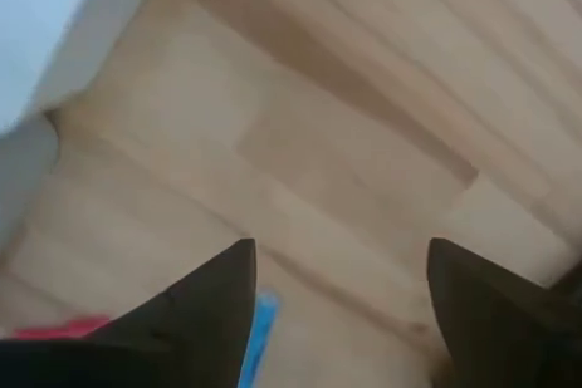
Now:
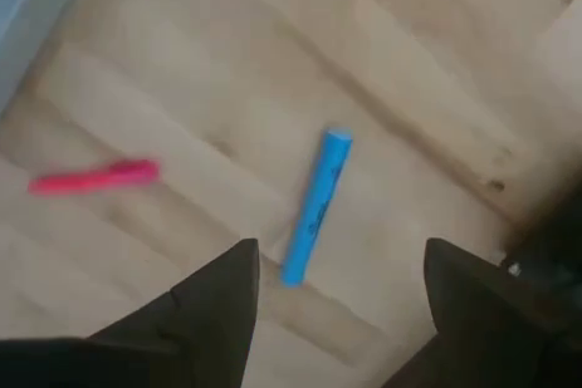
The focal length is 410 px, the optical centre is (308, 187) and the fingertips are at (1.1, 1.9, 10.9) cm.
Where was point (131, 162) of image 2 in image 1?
[86, 316]
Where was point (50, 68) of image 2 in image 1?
[19, 251]
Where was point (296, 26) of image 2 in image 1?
[210, 206]
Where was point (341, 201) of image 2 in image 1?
[274, 350]
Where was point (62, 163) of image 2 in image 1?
[32, 319]
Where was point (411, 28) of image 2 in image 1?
[322, 209]
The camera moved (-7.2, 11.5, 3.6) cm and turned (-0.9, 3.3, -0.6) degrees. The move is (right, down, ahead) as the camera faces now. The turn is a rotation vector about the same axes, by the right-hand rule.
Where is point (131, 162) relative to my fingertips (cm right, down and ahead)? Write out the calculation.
In image 1: (86, 316)
Lens distortion: small
Corrected for the turn = (86, 316) rotated by (0.9, -3.3, 0.6) degrees = (54, 311)
Disparity in y = 311 - 162 = 149 px
Pixels from centre = 311 - 187 = 124 px
Depth = (focal length × move down - pixels from centre × move ahead) / disparity = (410 × 11.5 - 124 × 3.6) / 149 = (4715 - 446.4) / 149 = 4268.6 / 149 = 28.6 cm
Right of the camera = (x - centre x) × depth / focal length = (131 - 308) × 28.6 / 410 = -12.3 cm
Down from the camera = (y - centre y) × depth / focal length = (162 - 187) × 28.6 / 410 = -1.7 cm
From the fingertips = (right, down, depth) - fingertips = (-12.3, -1.7, 28.6) - (1.1, 1.9, 10.9) = (-13.4, -3.6, 17.7) cm
Would closing now pinch that exact spot? no
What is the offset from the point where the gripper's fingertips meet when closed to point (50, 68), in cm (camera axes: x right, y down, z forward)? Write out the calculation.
In image 1: (19, 251)
Lens distortion: small
Corrected for the turn = (19, 251) rotated by (0.9, -3.3, 0.6) degrees = (-18, 244)
Disparity in y = 244 - 68 = 176 px
Pixels from centre = 244 - 187 = 57 px
Depth = (focal length × move down - pixels from centre × move ahead) / disparity = (410 × 11.5 - 57 × 3.6) / 176 = (4715 - 205.2) / 176 = 4509.8 / 176 = 25.6 cm
Right of the camera ≈ -16.3 cm
Down from the camera ≈ -7.6 cm
From the fingertips = (right, down, depth) - fingertips = (-16.3, -7.6, 25.6) - (1.1, 1.9, 10.9) = (-17.4, -9.5, 14.7) cm
Would closing now pinch that exact spot? no
